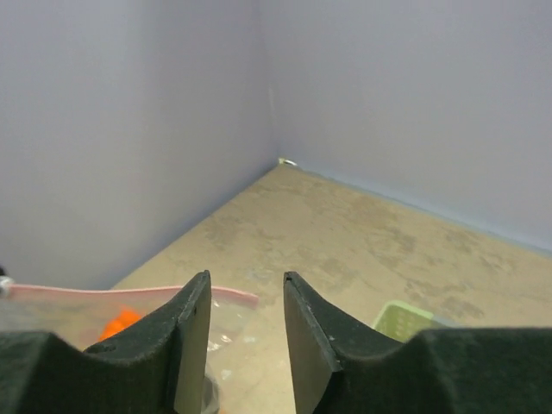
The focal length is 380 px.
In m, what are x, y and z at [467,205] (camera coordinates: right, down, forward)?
(0.391, -0.002, 0.793)

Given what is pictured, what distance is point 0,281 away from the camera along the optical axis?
26.8cm

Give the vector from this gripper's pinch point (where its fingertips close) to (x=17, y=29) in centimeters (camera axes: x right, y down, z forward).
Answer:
(-38.3, -29.9, 39.8)

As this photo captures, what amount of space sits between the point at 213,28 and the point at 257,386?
70.9cm

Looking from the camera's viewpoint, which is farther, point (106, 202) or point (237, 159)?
point (237, 159)

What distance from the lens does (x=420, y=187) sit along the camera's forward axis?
0.842 meters

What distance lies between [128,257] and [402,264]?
0.581 metres

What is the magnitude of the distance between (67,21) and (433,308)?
77.2cm

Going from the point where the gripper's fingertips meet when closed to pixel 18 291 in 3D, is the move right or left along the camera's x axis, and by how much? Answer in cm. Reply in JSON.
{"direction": "left", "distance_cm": 18.3}

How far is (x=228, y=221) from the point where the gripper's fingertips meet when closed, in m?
0.761

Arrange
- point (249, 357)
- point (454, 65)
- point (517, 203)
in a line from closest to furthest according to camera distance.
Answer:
point (249, 357) < point (454, 65) < point (517, 203)

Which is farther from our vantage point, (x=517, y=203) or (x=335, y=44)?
(x=335, y=44)

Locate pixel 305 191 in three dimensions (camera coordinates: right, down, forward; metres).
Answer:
(0.073, -0.038, 0.949)

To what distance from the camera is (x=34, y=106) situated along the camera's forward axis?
594mm

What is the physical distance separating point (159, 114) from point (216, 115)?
0.154 metres

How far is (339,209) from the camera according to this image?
882mm

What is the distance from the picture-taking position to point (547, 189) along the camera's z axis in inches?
26.54

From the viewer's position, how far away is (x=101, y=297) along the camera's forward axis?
11.35 inches

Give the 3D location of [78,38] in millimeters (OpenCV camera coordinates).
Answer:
(-335, -285, 611)

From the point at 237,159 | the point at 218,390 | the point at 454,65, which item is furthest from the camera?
the point at 237,159

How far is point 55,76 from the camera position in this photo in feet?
1.981

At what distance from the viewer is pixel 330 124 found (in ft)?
3.005

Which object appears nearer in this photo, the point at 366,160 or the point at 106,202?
the point at 106,202

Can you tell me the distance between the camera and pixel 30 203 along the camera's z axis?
0.638 meters

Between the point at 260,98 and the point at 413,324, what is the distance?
66.1cm

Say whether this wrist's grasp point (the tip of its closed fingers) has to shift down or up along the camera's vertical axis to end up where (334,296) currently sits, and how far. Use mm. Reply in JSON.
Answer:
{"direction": "down", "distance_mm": 135}

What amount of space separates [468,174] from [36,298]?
0.749m
